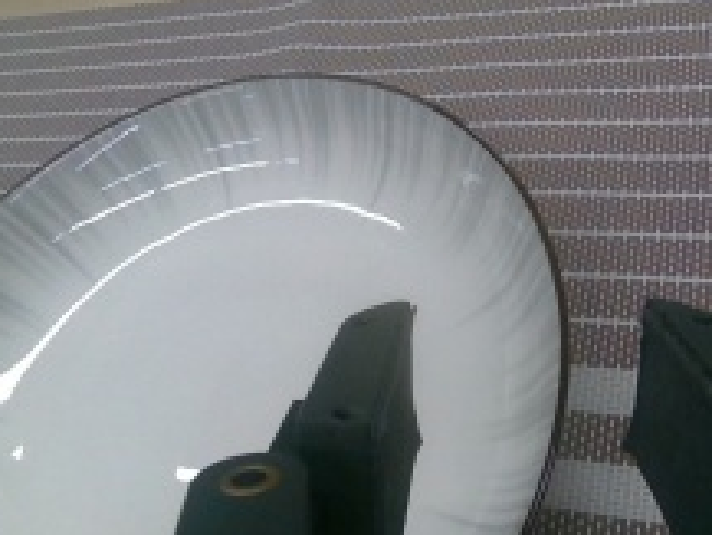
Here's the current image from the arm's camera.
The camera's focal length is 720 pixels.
Query: depth from camera for the point at (x=585, y=428)
In cm, please.
Result: Approx. 15.6 cm.
Query: Say the depth of the point at (x=260, y=323). In cm, please.
Result: Approx. 20.8 cm.
Query: Work out which of the point at (x=628, y=142) and the point at (x=93, y=359) is closer to the camera.
Result: The point at (x=628, y=142).
Query: The point at (x=513, y=274) vs the point at (x=293, y=162): is the first one farther from the camera?
Result: Nope.
Query: Estimate how far the point at (x=260, y=323) lies from the point at (x=93, y=359) in the physical scene. In cm, please.
Result: Approx. 5.4 cm.
Query: does the point at (x=388, y=192) sit further than 41 cm away from the lens
Result: Nope.
Query: Give me the direct distance from the point at (x=628, y=142) to the point at (x=388, y=192). In cm, please.
Result: Approx. 6.9 cm.
